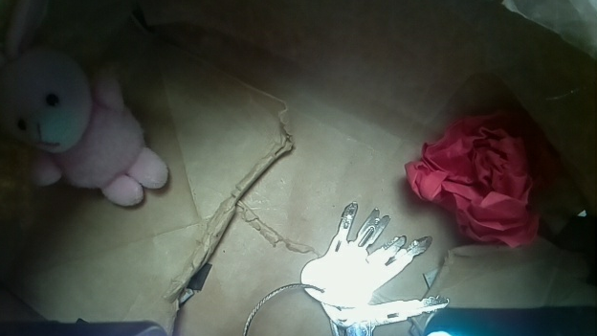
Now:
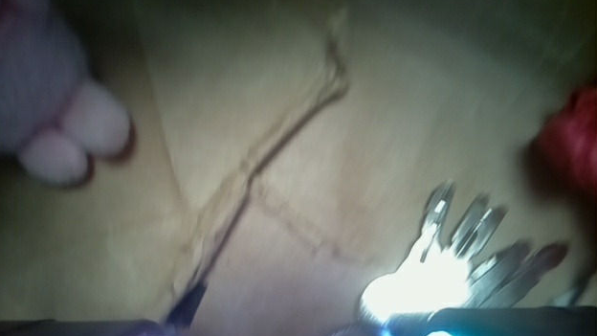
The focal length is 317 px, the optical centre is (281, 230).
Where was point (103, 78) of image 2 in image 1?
[151, 144]
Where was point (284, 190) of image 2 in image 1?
[257, 208]
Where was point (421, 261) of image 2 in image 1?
[336, 251]
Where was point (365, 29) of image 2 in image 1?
[304, 113]
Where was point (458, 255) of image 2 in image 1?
[359, 246]
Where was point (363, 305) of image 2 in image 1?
[303, 276]
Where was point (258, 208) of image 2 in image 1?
[241, 219]
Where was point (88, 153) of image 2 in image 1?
[144, 188]
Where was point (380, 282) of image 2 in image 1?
[313, 263]
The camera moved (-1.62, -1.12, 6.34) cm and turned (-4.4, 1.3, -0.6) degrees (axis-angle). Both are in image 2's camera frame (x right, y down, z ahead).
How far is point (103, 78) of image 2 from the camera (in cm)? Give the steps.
Match in image 1: (151, 144)
Lens distortion: too large to triangulate
Depth ~ 9.0 cm
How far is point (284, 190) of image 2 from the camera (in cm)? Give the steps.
Match in image 1: (257, 208)
Lens distortion: small
Corrected for the turn = (257, 208) rotated by (4.4, -1.3, 0.6) degrees = (250, 183)
Disparity in x = 250 - 284 = -34 px
Pixels from centre = 250 - 281 = -31 px
Depth = (focal length * move right - pixels from centre * move ahead) / disparity = (317 * (-1.62) - (-31) * 6.34) / (-34) = (-513.54 - (-196.54)) / (-34) = -317 / (-34) = 9.3 cm
